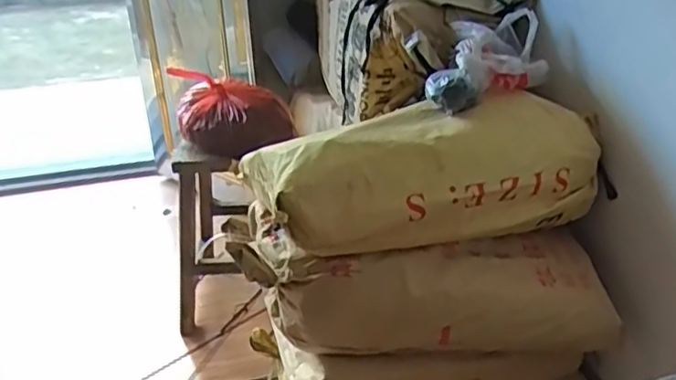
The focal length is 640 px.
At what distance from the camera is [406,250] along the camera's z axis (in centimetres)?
109.7

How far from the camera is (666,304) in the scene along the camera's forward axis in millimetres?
1204

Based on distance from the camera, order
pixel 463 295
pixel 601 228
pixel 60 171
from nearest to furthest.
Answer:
pixel 463 295
pixel 601 228
pixel 60 171

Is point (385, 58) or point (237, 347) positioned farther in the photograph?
point (237, 347)

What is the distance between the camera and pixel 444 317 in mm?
1118

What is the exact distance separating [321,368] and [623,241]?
63.2 centimetres

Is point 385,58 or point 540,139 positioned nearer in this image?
point 540,139

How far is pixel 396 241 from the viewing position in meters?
1.077

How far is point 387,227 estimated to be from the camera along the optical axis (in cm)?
106.2

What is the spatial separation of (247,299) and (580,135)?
107.7cm

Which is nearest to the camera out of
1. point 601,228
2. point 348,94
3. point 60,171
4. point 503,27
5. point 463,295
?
point 463,295

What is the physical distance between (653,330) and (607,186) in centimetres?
27.9

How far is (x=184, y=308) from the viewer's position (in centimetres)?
174.8

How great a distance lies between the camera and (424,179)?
1.088m

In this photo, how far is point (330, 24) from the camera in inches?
69.96

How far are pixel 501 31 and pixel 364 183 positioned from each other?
582 millimetres

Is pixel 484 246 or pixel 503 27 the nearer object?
pixel 484 246

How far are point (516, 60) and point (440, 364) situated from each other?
61.8cm

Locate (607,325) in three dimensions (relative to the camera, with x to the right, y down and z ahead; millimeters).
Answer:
(495, 249, 1180)

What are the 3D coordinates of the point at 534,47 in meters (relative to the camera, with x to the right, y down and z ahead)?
(0.413, -0.298, 1.350)

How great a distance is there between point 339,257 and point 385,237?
0.083 metres

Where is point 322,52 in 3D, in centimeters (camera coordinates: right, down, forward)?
(-4.5, -40.6, 190.4)

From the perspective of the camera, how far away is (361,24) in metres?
1.504
